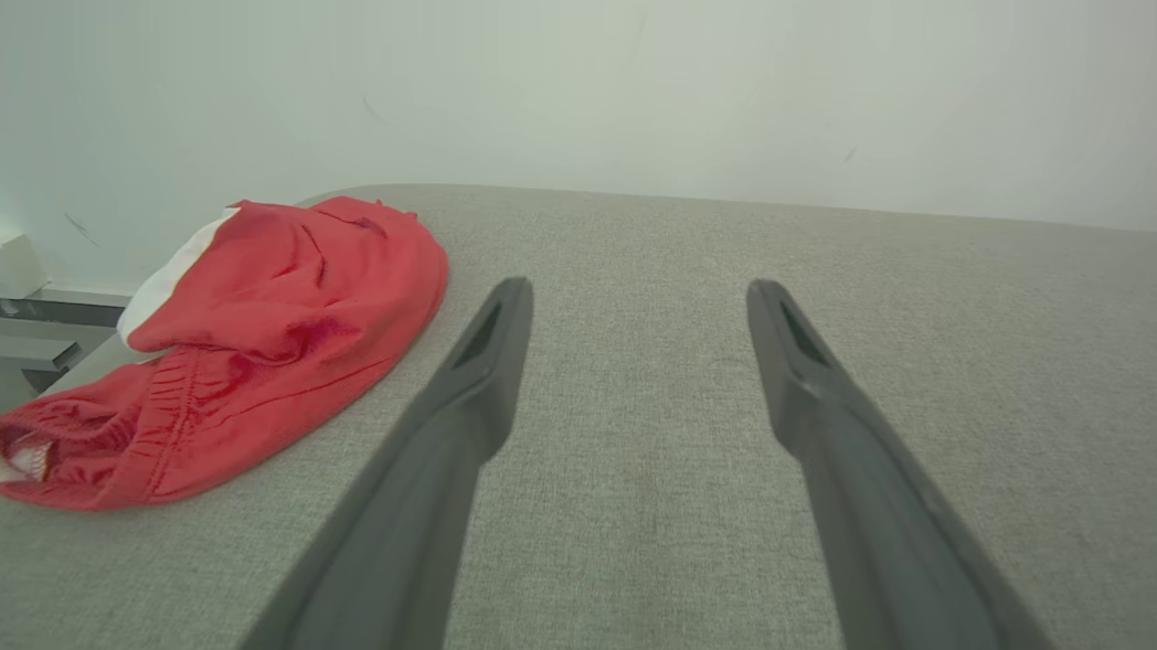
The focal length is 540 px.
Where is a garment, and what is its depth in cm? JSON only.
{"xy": [254, 343], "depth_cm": 23.2}
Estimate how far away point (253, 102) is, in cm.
63.8
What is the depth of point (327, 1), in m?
0.585
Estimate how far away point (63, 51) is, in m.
0.612
